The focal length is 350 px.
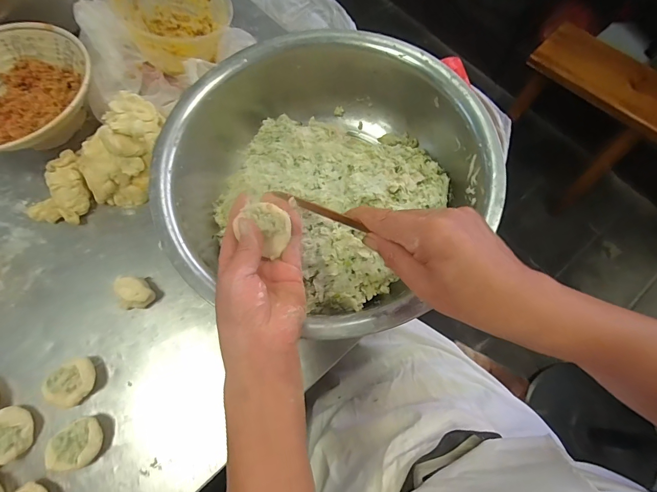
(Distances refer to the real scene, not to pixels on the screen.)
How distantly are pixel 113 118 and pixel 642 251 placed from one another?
1541 millimetres

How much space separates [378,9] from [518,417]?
1695mm

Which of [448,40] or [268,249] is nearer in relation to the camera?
[268,249]

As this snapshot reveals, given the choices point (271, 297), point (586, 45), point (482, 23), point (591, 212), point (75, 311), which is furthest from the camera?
point (482, 23)

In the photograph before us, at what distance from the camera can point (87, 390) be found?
16.06 inches

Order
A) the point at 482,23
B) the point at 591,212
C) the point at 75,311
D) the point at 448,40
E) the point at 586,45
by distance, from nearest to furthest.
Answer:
1. the point at 75,311
2. the point at 586,45
3. the point at 591,212
4. the point at 482,23
5. the point at 448,40

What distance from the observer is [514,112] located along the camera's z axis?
4.596 feet

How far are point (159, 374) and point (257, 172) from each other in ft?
0.91

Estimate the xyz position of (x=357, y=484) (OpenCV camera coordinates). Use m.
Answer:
(0.032, 0.262, 0.385)

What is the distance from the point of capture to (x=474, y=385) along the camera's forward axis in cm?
44.9

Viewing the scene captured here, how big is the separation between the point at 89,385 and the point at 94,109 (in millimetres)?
377

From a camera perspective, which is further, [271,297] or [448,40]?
[448,40]

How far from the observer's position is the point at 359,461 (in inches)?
17.13

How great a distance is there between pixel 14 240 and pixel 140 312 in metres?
0.21

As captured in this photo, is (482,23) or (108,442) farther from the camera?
(482,23)

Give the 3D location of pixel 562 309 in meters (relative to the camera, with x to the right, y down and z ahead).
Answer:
(0.166, 0.045, 0.249)

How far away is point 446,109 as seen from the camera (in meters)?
0.44

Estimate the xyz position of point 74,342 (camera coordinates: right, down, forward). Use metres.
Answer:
(-0.319, 0.121, 0.439)

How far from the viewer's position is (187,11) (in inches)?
21.88

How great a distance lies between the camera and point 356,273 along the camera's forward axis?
393 millimetres

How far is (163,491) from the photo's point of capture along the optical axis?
1.259 feet

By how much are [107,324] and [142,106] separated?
28.8cm

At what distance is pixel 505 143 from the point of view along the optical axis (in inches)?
35.83
